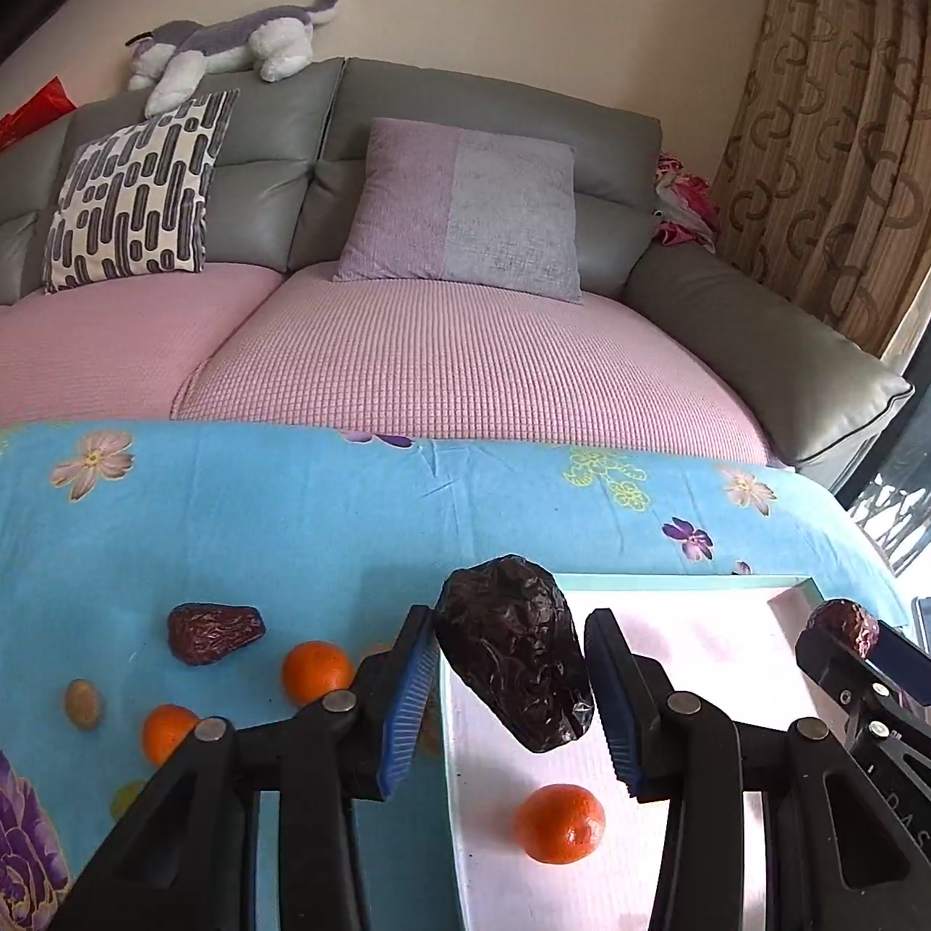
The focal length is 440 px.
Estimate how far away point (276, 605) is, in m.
0.223
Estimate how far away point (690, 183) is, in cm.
89.8
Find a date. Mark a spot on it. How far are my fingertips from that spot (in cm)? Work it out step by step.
Where the fingertips would meet: at (505, 616), depth ≈ 13.1 cm
Date: at (511, 659), depth ≈ 10.3 cm
Forward = object depth − fingertip depth = 10.3 − 13.1 = -2.8 cm
Right of the fingertips ≈ 0.1 cm
Down from the fingertips ≈ 0.3 cm
Total distance = √(forward² + right² + down²) = √((-2.8)² + 0.1² + 0.3²) = 2.8 cm
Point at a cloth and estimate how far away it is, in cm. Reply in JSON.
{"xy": [244, 511], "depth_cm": 25.8}
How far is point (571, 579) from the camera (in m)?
0.250
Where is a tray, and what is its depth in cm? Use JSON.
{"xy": [687, 580], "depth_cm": 27.0}
